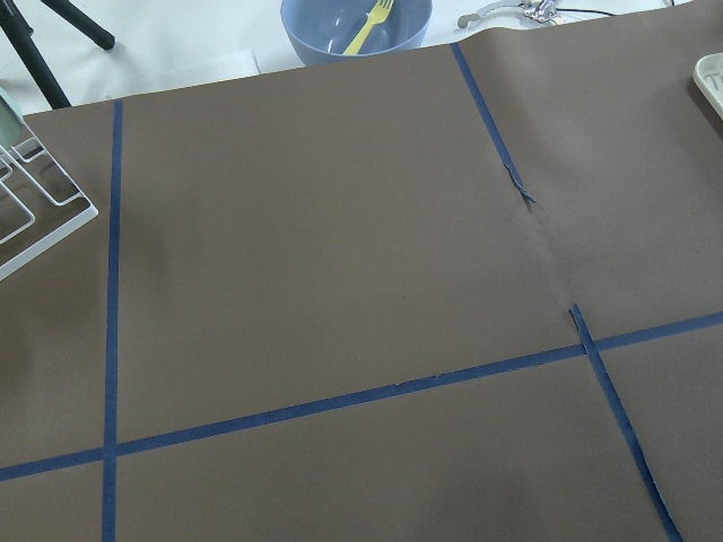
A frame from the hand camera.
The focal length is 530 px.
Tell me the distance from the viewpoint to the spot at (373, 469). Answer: 40.1 centimetres
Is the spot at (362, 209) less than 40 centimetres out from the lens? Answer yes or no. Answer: No
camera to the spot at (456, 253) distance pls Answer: 49.0 centimetres
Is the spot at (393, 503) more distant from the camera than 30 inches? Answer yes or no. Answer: No
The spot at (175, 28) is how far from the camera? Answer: 81.1 centimetres
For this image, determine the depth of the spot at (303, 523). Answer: 38.5 centimetres
